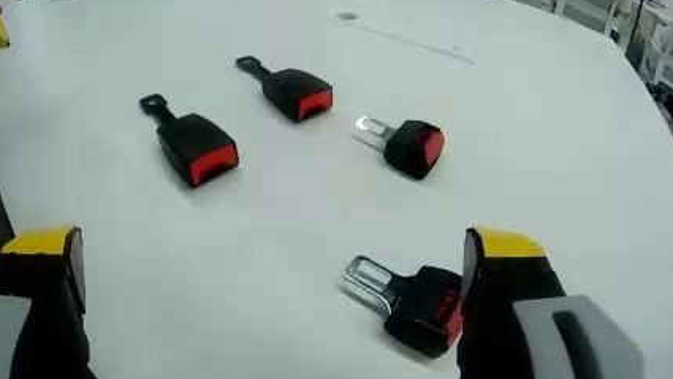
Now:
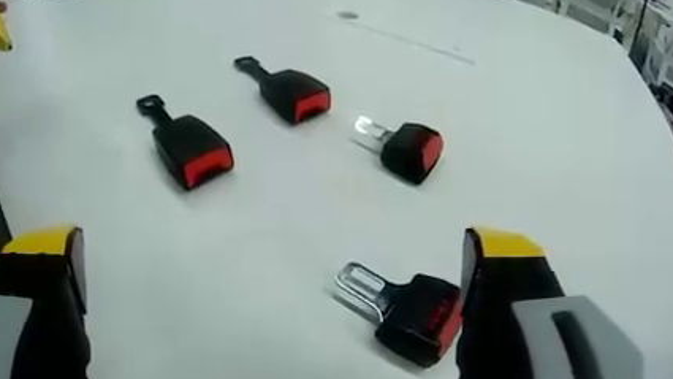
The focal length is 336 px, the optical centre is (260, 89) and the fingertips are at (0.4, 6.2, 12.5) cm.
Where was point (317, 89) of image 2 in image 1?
[320, 88]
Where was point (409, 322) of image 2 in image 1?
[417, 312]
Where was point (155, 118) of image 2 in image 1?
[159, 116]
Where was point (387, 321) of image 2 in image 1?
[396, 312]
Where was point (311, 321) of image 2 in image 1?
[319, 315]
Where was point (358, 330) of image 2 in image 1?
[367, 323]
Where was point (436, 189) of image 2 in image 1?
[439, 185]
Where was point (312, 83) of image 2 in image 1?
[315, 82]
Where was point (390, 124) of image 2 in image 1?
[392, 121]
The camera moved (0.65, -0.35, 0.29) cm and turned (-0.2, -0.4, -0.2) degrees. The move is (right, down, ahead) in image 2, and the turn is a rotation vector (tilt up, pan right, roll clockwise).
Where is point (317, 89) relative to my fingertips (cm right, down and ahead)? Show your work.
In image 1: (320, 88)
Lens distortion: small
Corrected for the turn = (320, 88) rotated by (0.2, 0.4, 0.2) degrees = (322, 87)
Parallax in x = 322 − 317 = 5 px, too small to triangulate
Depth ≈ 34.6 cm
Right of the camera = (x − centre x) × depth / focal length = (317 − 260) × 34.6 / 336 = 5.9 cm
Down from the camera = (y − centre y) × depth / focal length = (89 − 89) × 34.6 / 336 = 0.0 cm
From the fingertips = (right, down, depth) − fingertips = (5.9, 0.0, 34.6) − (0.4, 6.2, 12.5) = (5.5, -6.2, 22.1) cm
If I closed now, would that point be between the fingertips? no
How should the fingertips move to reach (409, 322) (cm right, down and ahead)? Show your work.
In image 1: (417, 312)
Lens distortion: too large to triangulate
Depth ≈ 14.1 cm
Right of the camera ≈ 8.3 cm
Down from the camera ≈ 13.0 cm
From the fingertips = (right, down, depth) − fingertips = (8.3, 13.0, 14.1) − (0.4, 6.2, 12.5) = (7.9, 6.8, 1.6) cm
If I closed now, would that point be between the fingertips? no
